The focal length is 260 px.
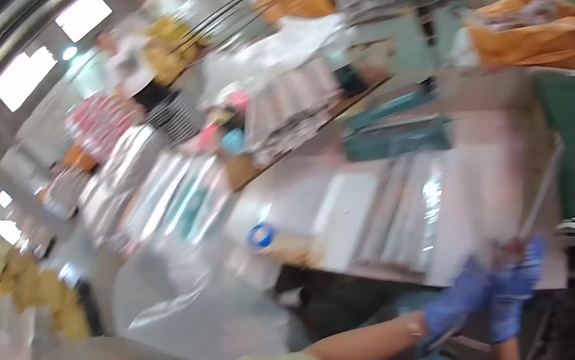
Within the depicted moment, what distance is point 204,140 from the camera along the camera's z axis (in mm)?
1282

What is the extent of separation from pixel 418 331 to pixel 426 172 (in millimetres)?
391

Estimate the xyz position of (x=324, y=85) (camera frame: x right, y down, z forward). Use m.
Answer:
(0.111, -0.281, 0.742)

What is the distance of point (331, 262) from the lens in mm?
600

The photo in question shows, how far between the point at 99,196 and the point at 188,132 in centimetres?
119.8

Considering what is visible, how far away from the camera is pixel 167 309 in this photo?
18.24 inches

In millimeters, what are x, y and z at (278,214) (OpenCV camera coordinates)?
(-24, 99, 746)

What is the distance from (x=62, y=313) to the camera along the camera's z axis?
194.2cm

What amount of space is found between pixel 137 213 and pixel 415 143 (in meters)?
1.413

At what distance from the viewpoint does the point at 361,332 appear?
0.992 feet

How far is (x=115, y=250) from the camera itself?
1.411 metres

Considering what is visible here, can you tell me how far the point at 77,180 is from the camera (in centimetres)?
504.9

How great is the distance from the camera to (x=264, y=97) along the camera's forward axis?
0.862 metres

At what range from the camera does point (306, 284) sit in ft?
3.224

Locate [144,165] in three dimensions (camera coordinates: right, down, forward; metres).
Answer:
(-0.995, -0.098, 1.641)
